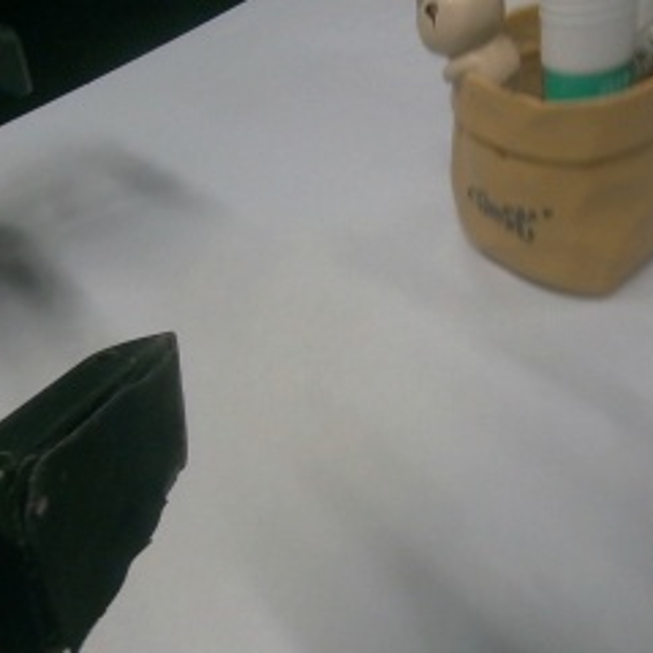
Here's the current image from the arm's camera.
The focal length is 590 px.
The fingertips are 7.1 cm off the work surface.
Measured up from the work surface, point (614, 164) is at 5.6 cm.
